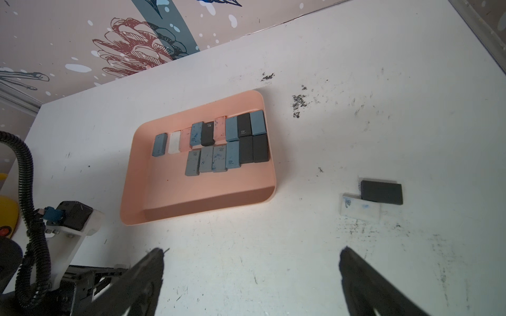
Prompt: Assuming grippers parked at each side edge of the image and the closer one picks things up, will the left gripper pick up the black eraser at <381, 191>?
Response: no

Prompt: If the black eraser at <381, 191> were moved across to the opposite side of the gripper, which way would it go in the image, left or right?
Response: left

